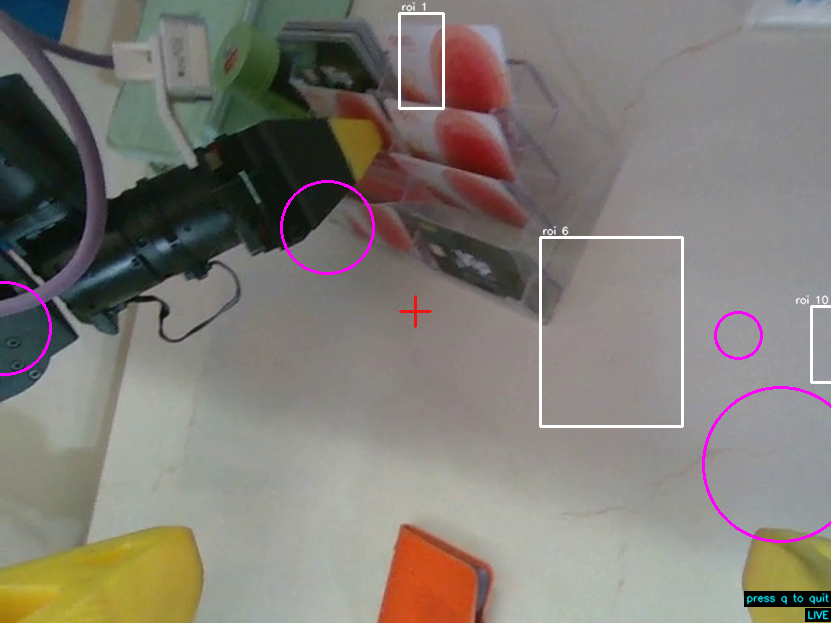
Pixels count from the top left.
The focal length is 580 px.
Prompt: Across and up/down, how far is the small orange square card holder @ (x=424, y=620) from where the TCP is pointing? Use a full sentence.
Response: In the plane perpendicular to the gripper's axis, the tool must move to align with the small orange square card holder @ (x=424, y=620) by 26 mm to the left and 214 mm down.

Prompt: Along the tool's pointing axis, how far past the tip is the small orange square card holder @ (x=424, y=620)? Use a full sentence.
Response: Ignoring sideways offset, the small orange square card holder @ (x=424, y=620) is ahead of the fingertips along the approach axis by 154 mm.

